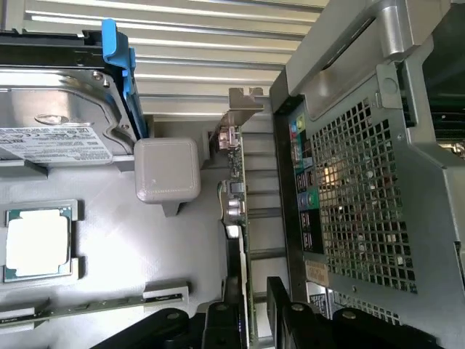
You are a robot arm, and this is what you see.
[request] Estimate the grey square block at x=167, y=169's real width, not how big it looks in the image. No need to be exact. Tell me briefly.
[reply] 0.03 m or so.
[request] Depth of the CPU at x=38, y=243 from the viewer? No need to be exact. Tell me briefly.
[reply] Its depth is about 0.22 m.
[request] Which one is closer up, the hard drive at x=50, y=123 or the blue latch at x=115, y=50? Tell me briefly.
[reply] The blue latch sits closer.
